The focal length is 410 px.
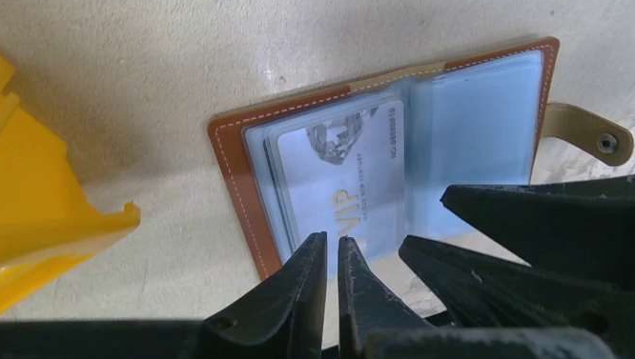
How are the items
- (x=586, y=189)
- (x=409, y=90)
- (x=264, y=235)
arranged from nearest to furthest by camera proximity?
1. (x=586, y=189)
2. (x=409, y=90)
3. (x=264, y=235)

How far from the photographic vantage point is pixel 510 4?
169 millimetres

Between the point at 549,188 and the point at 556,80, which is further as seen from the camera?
the point at 556,80

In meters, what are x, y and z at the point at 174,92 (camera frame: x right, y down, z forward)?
(-0.050, -0.031, 0.150)

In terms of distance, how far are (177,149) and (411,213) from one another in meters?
0.115

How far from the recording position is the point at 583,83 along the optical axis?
20.8 centimetres

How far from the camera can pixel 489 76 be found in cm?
17.0

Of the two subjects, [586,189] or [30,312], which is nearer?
[586,189]

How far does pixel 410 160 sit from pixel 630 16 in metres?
0.138

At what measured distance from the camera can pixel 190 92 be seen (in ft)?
0.497

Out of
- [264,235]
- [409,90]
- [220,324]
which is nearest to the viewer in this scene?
[220,324]

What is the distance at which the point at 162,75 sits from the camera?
5.72 inches

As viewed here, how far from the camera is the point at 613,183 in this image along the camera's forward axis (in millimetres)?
134

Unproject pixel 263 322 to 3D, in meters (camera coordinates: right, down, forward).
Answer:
(-0.009, 0.025, 0.074)

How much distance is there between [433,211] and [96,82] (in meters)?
0.156

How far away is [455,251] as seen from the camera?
14.6 centimetres

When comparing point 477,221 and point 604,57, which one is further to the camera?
point 604,57

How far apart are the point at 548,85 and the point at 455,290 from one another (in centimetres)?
11.9

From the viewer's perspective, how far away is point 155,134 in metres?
0.156

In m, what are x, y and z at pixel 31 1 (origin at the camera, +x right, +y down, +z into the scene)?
(-0.082, -0.051, 0.124)

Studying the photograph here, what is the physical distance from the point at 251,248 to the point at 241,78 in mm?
81

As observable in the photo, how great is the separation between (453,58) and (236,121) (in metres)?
0.097

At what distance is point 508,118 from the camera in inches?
7.23
